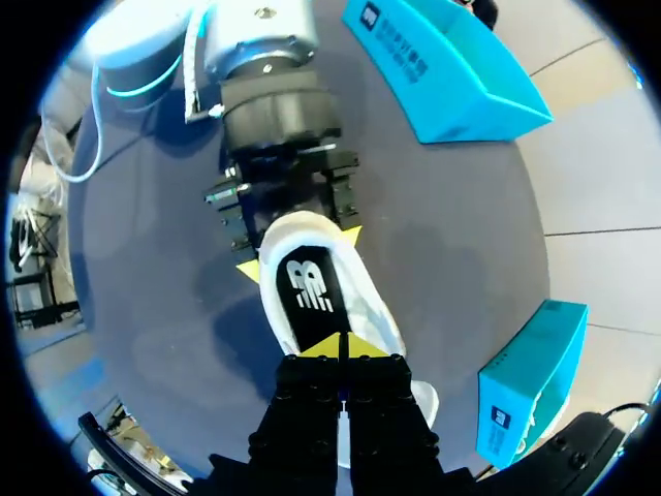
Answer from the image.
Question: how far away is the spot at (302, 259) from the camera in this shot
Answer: approximately 19.5 cm

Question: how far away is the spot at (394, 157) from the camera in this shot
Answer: approximately 26.9 cm

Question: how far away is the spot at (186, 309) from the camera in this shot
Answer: approximately 20.4 cm

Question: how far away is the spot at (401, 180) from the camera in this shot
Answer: approximately 27.0 cm

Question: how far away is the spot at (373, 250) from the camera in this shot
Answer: approximately 25.9 cm

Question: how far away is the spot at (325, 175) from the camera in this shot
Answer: approximately 18.2 cm

